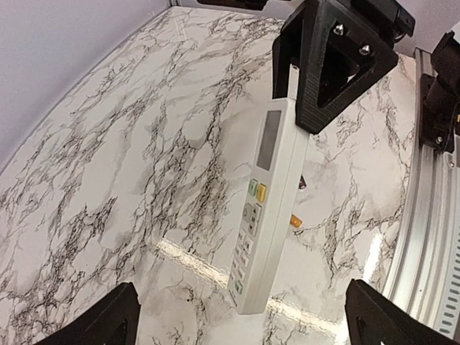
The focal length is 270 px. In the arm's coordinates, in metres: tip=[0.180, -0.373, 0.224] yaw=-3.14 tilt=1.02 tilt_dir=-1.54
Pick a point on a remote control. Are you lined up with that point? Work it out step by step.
Remote control: at (282, 147)
Going straight down, the gripper lands at: (250, 309)
Gap right in the picture ~ 0.023 m
Gap up in the picture ~ 0.082 m
Picture right, in the arm's axes = (cos(yaw), sin(yaw)) = (cos(-3.14), sin(-3.14)) = (-1.000, -0.002)
Picture up, in the arm's axes = (-sin(yaw), cos(yaw)) = (0.002, -1.000)
Move = gap right * picture right + gap up * picture up = 0.023 * (-1.000, -0.002) + 0.082 * (0.002, -1.000) = (-0.023, -0.082) m
Target = tip + move = (0.180, -0.373) + (-0.023, -0.082) = (0.157, -0.455) m
Distance to move = sqrt((-0.023)**2 + (-0.082)**2) = 0.085 m
Lined up (within 0.02 m)? 0.085 >= 0.02, so no
